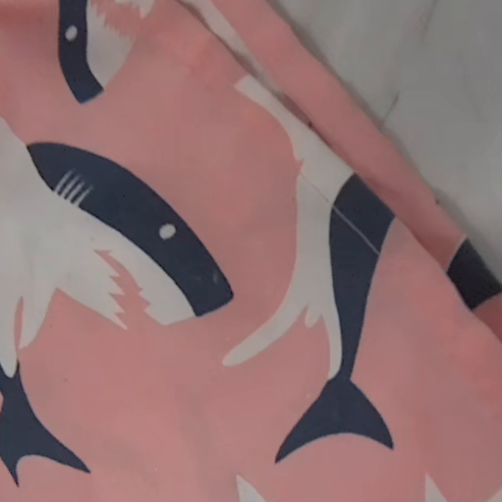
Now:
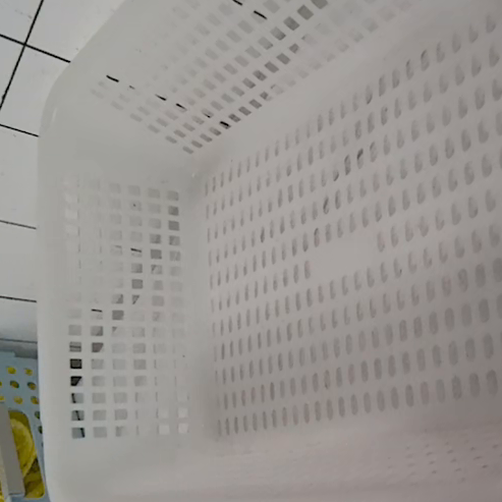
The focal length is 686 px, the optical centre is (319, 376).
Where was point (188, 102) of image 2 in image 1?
out of view
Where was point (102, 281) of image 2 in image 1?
out of view
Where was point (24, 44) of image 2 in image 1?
out of view
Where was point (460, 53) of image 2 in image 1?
out of view
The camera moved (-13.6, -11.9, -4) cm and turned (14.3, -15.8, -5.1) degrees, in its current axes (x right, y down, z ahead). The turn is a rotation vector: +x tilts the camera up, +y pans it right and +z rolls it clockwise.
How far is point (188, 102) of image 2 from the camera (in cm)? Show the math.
Match in image 1: out of view, so can't triangulate
Depth ~ 44.5 cm
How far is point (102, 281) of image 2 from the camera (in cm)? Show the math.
Match in image 1: out of view, so can't triangulate
Depth ~ 45.2 cm
